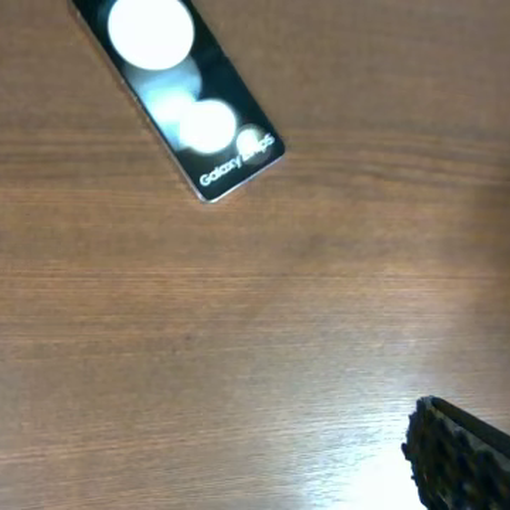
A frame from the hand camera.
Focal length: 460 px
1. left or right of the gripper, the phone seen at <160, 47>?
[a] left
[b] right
a
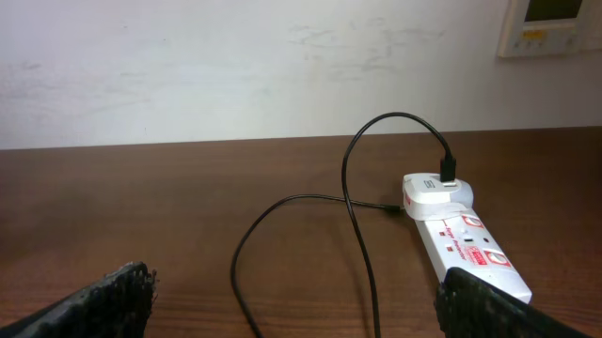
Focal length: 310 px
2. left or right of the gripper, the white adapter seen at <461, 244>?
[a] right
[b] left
a
